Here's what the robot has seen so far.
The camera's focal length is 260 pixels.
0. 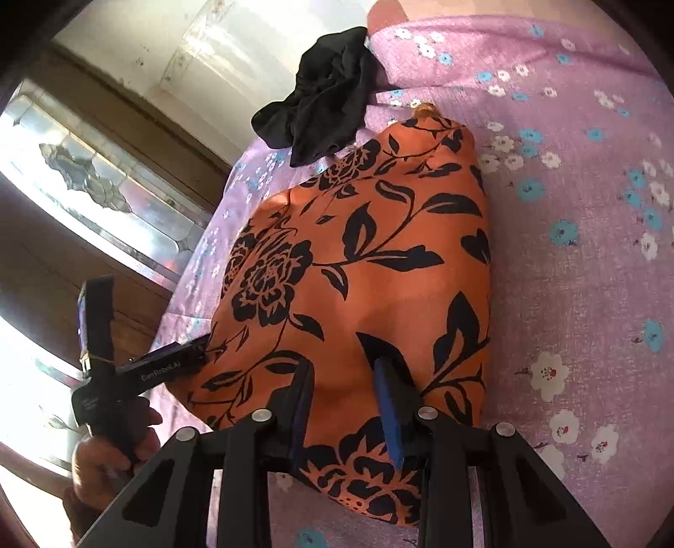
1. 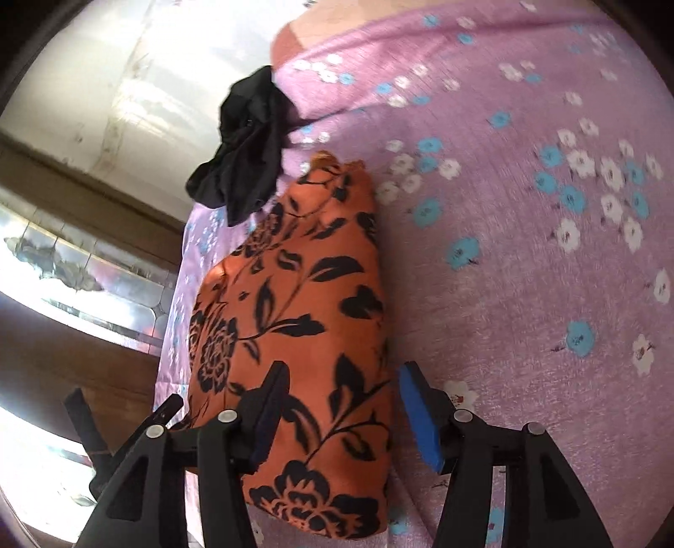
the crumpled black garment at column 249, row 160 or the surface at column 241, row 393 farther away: the crumpled black garment at column 249, row 160
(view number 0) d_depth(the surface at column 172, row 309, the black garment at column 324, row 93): 6 inches
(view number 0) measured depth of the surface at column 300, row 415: 3 inches
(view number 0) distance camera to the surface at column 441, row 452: 2 inches
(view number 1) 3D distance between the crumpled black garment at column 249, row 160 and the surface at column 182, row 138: 25 inches
